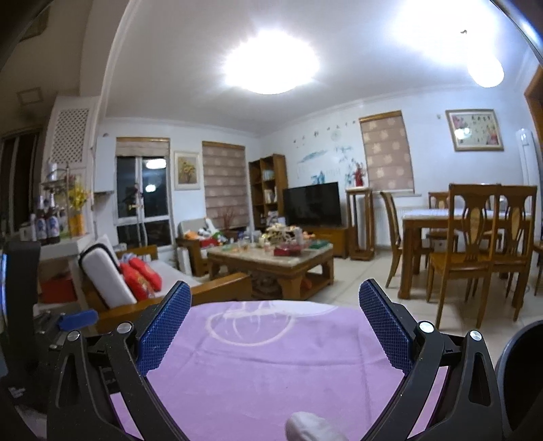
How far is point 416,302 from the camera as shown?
1.55 meters

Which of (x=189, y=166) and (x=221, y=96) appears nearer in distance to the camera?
(x=221, y=96)

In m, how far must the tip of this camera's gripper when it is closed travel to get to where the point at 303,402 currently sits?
0.16

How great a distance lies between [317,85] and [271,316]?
142.89 inches

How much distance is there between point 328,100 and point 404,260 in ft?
10.60

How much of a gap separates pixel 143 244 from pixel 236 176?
2573 mm

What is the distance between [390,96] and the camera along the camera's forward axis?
2796 mm

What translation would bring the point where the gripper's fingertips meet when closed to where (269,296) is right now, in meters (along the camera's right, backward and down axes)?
(-0.025, -1.915, 0.663)

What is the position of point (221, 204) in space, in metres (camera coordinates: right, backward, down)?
(-1.085, -4.411, -0.499)

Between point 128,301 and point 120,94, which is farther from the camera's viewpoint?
point 120,94

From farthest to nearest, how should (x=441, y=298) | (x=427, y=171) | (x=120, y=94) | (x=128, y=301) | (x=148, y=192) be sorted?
1. (x=148, y=192)
2. (x=427, y=171)
3. (x=120, y=94)
4. (x=441, y=298)
5. (x=128, y=301)

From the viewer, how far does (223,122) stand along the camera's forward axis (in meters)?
4.09

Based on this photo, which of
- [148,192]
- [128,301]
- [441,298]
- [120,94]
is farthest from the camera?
[148,192]

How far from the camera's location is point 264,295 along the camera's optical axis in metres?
2.09

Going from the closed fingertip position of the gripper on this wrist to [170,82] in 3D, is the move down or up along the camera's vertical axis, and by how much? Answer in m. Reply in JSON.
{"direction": "up", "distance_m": 2.178}

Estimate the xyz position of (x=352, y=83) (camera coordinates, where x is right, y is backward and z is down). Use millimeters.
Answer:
(1335, -2695, -2397)

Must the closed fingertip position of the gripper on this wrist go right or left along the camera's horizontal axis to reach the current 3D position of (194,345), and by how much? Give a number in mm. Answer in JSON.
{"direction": "left", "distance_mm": 125}

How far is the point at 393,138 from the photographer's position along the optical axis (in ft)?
9.79

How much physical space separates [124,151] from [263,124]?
306.3 cm

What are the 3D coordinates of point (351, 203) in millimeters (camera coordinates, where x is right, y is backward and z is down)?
(1373, -3444, -420)

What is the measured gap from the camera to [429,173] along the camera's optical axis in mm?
2644

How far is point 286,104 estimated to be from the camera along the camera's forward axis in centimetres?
358.4

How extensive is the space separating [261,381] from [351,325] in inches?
6.79

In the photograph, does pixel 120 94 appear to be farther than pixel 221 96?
No

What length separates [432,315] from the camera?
1.27 meters

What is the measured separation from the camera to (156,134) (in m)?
3.33

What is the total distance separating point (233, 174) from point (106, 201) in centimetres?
283.5
